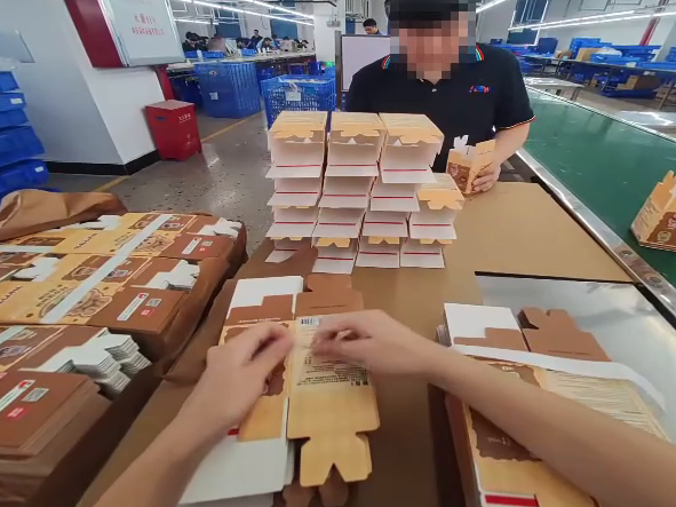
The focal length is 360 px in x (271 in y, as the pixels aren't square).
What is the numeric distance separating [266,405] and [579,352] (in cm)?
28.4

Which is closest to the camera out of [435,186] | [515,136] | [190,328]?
[190,328]

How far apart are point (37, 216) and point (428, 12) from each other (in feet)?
2.988

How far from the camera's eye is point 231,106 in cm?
364.7

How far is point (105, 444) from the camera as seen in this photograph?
1.356ft

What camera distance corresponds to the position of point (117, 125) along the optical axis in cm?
226.0

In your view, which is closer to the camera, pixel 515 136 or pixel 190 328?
pixel 190 328

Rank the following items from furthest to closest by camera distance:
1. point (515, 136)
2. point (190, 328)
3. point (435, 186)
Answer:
point (515, 136) → point (435, 186) → point (190, 328)

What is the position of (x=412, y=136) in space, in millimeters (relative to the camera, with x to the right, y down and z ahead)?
(89, -184, 396)

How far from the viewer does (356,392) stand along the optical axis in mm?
335

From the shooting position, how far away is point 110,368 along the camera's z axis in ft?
1.379

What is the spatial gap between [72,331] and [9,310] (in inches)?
4.25

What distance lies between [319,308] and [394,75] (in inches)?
31.97

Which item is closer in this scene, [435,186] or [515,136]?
[435,186]

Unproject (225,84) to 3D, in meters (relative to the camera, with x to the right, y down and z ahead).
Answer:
(-1.238, -2.412, 3.595)

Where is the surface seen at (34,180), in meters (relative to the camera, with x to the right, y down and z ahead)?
(-1.764, -0.566, 2.143)

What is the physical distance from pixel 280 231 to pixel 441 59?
0.637 metres

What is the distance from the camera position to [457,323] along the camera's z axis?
37.5cm

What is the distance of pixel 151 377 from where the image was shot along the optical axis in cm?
43.8

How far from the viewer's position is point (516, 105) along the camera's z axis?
87.4 centimetres

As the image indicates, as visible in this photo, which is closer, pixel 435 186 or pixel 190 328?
pixel 190 328

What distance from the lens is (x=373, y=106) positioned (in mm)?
876

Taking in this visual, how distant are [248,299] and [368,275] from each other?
0.203 m
